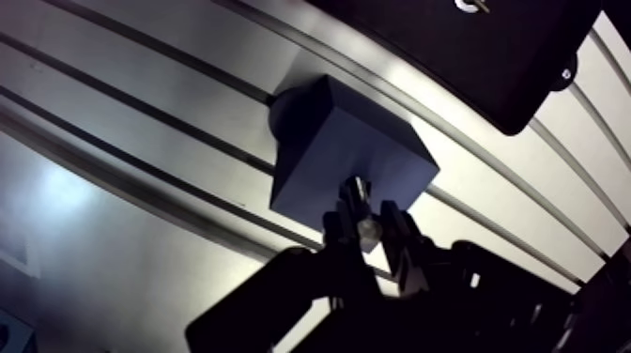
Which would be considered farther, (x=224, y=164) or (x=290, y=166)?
(x=224, y=164)

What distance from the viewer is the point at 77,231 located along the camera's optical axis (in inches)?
12.00

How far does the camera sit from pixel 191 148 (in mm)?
271

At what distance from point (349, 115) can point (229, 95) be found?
10.4 cm

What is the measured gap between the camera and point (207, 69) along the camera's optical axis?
0.244m

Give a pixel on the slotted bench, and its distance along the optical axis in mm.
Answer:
[141,93], 247 mm

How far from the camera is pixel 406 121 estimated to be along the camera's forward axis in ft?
0.833

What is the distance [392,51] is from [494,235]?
213 millimetres

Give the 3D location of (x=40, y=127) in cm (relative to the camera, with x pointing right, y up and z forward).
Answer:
(-23.5, 4.8, 26.0)

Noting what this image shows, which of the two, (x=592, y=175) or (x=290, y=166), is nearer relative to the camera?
(x=290, y=166)

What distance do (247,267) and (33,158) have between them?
0.226 m

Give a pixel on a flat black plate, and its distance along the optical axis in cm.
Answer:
[469,48], 22.4 cm

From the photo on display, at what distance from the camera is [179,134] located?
265 millimetres

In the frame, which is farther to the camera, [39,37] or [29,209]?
[29,209]

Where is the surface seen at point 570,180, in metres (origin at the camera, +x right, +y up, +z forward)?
(0.263, 0.000, 0.282)

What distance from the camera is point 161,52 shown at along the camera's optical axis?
23.3 cm

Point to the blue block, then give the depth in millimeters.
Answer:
[329, 150], 192 millimeters

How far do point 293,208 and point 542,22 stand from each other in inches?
9.12

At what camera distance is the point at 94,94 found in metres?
0.246

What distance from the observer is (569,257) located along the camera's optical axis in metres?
0.335
